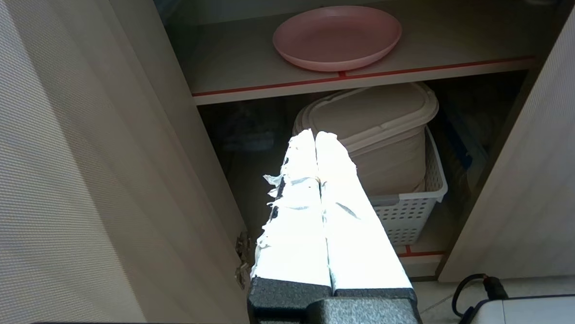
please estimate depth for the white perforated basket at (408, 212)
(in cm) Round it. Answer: 59 cm.
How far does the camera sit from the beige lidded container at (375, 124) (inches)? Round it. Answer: 20 in.
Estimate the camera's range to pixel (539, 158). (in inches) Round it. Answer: 15 in.
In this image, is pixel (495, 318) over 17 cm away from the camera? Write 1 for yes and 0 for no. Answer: 1
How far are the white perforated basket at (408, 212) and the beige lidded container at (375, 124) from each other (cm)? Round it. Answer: 20 cm.
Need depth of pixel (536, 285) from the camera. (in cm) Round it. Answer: 67 cm.
